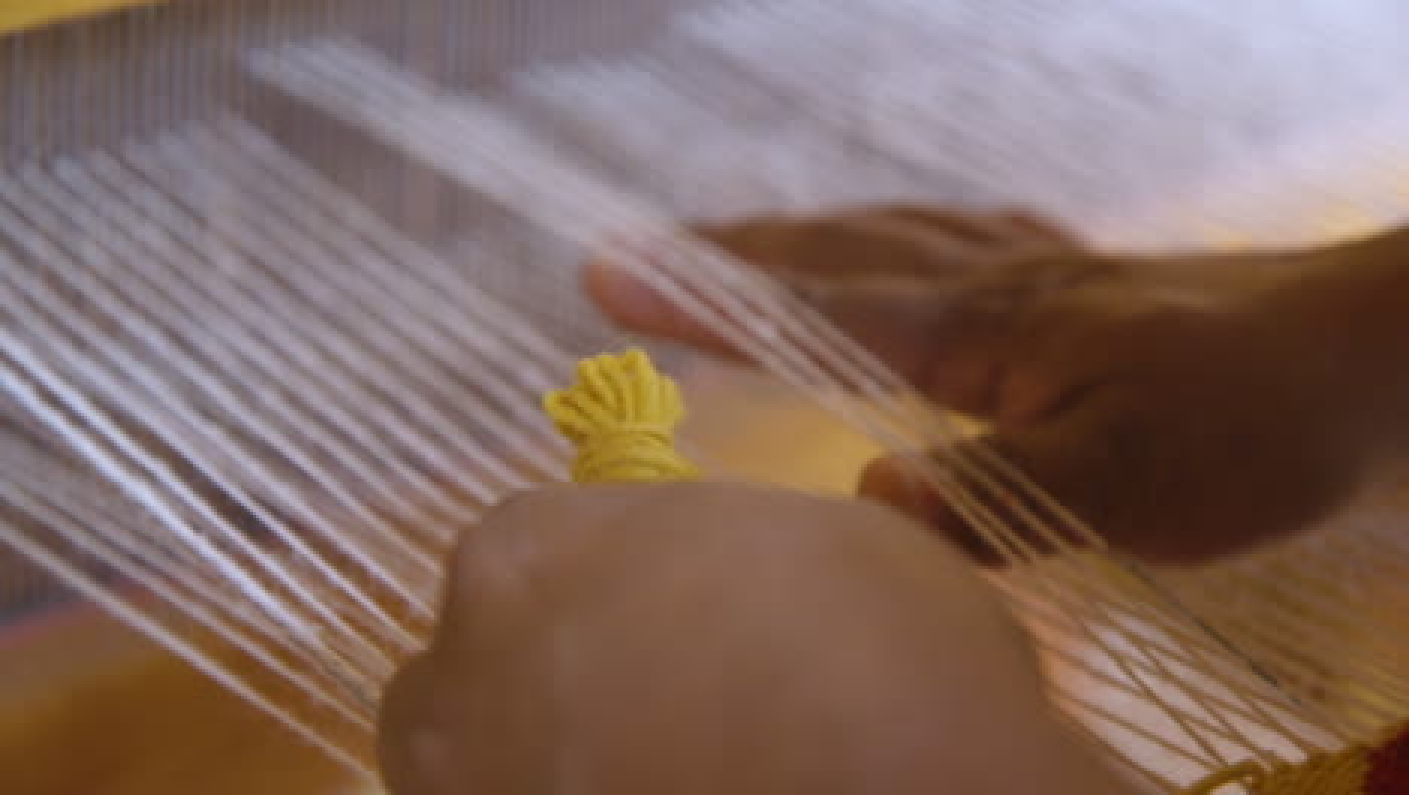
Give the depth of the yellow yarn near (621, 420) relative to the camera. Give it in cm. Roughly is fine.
About 44cm
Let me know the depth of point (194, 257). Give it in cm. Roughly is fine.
About 59cm
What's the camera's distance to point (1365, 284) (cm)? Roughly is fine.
About 58cm
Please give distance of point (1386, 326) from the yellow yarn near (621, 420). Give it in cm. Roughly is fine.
About 23cm
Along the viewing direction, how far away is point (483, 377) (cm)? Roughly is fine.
About 61cm
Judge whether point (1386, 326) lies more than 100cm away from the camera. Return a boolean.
False
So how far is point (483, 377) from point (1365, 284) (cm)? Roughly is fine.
About 22cm
